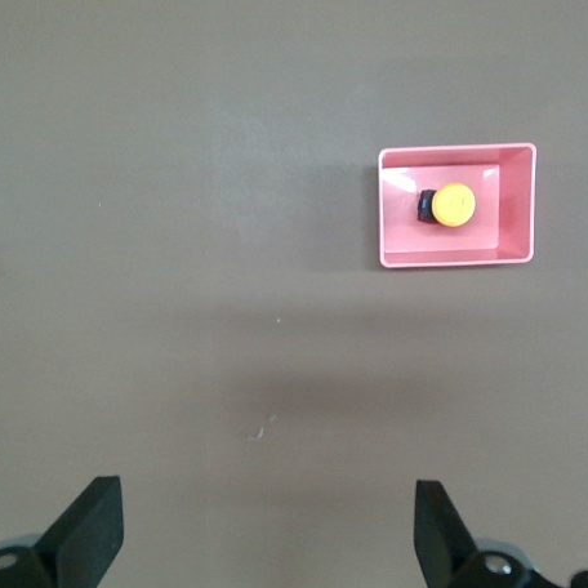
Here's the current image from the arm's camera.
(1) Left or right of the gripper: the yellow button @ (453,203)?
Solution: right
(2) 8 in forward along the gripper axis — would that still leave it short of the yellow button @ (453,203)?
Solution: yes
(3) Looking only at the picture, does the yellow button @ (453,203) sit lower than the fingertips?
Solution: no
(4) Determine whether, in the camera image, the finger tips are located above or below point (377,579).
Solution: above
